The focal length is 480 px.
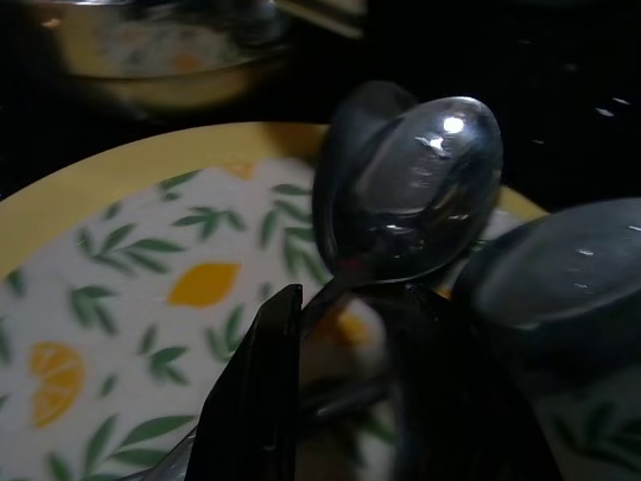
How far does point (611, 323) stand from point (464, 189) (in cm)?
5.0

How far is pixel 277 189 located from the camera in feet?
0.525

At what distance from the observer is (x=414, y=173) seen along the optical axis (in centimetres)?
13.3

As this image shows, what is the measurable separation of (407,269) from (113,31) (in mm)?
120

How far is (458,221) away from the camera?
13.3 cm

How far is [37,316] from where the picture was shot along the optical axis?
129 millimetres

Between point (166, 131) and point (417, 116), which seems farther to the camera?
point (166, 131)

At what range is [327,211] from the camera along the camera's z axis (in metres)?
0.138

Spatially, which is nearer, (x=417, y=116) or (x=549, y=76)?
(x=417, y=116)

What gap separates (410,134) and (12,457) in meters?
0.131

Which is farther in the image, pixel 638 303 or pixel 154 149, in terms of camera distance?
pixel 154 149

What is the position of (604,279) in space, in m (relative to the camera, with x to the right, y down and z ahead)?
(0.069, 0.010, 0.113)

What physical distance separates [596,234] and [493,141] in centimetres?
4.0

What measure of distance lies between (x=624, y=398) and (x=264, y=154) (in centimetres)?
13.0

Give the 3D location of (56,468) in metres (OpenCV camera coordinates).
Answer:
(-0.061, 0.052, 0.106)

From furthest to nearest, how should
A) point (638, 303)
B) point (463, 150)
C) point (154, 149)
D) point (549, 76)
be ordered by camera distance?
point (549, 76) → point (154, 149) → point (463, 150) → point (638, 303)

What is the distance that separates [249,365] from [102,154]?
0.393 feet

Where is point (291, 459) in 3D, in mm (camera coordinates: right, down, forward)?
(-4, 33, 70)

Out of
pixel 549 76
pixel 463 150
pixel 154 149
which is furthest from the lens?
pixel 549 76

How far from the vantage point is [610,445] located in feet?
0.352

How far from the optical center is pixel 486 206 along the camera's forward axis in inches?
5.50

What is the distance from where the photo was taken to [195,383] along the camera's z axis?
0.122 metres

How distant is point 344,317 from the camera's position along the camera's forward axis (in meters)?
0.127
